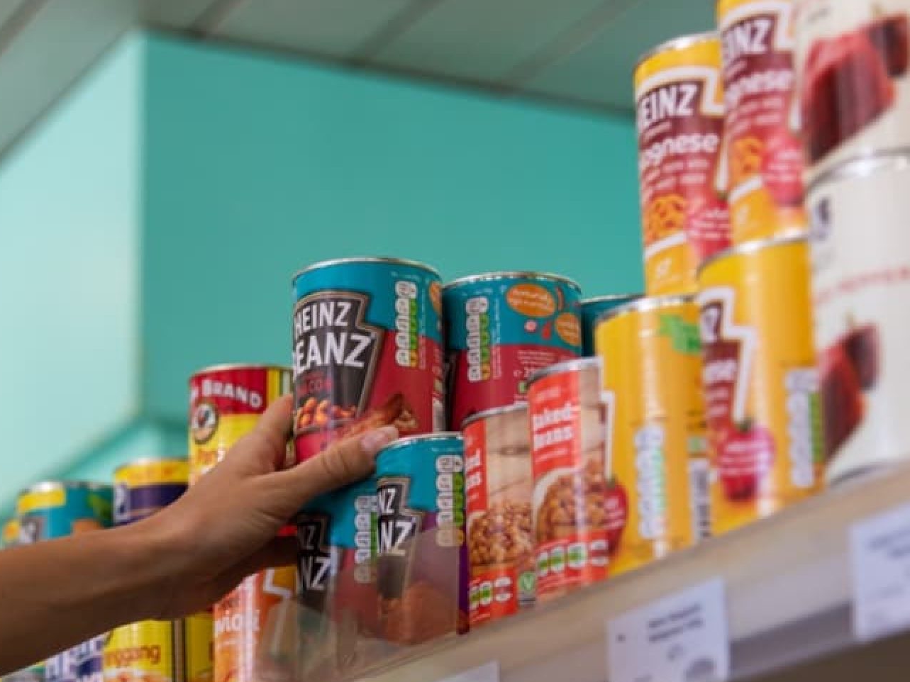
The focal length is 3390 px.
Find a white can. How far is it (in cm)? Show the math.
Location: (897, 307)
Edge pixels: (897, 154), (897, 460)
Size in the image = 460 - 154 = 306 px
Real size: about 11.0 cm
Depth = focal length * real size / size in the image = 3390 * 11.0 / 306 = 121.9 cm
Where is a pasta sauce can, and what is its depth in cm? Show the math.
Location: (679, 159)
Edge pixels: (679, 40), (679, 291)
Size in the image = 291 - 40 = 251 px
Real size: about 10.5 cm
Depth = focal length * real size / size in the image = 3390 * 10.5 / 251 = 141.8 cm
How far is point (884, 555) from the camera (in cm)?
118.4
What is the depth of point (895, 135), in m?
1.23
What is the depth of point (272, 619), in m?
1.67
